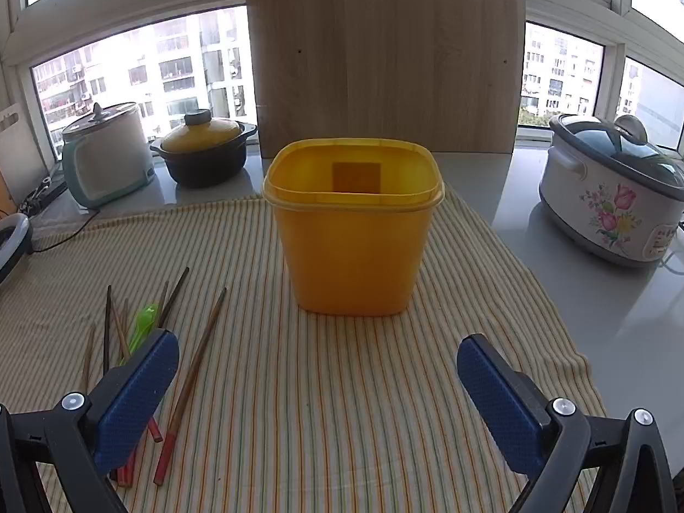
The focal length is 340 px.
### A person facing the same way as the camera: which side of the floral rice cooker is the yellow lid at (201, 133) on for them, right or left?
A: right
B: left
B

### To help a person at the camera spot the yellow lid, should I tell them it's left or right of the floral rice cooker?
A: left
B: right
A

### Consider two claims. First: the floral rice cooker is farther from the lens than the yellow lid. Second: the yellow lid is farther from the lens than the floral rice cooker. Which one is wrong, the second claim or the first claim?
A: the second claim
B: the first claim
B

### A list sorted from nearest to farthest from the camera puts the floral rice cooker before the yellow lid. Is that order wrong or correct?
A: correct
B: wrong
A

